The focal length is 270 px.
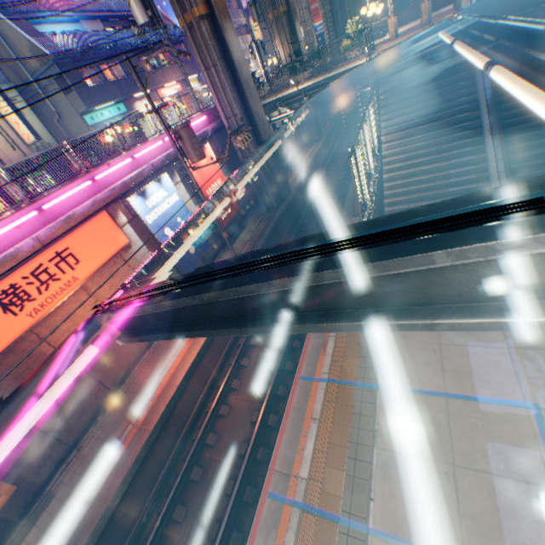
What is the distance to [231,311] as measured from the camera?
1.50 m

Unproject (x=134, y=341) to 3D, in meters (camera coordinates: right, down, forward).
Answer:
(-1.06, 0.52, 2.08)

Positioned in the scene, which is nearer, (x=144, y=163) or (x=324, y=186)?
(x=144, y=163)

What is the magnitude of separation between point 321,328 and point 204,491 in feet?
32.0

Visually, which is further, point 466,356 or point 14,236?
point 14,236

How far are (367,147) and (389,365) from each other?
26.8ft

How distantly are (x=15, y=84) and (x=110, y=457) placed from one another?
24613 millimetres

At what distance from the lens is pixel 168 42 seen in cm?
1667

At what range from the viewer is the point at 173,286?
1643 millimetres

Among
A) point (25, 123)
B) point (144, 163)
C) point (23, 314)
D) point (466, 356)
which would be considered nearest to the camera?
point (466, 356)

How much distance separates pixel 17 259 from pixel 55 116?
65.6ft

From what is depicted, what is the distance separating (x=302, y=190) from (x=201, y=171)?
983cm

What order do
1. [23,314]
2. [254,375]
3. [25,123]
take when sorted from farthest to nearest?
[25,123] > [254,375] > [23,314]

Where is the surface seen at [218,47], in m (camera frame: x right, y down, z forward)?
(-2.88, -11.99, 14.51)

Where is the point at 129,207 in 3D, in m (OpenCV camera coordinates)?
(-6.25, -2.84, 11.88)

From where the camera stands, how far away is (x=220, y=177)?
16.6m

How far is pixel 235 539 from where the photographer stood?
6992 millimetres

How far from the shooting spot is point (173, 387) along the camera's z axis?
10188mm

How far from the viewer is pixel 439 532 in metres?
5.05

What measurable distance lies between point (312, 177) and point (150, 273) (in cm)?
2407

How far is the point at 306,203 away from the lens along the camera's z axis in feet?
70.0

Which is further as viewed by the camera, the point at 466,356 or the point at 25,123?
the point at 25,123

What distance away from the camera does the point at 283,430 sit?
7539 mm
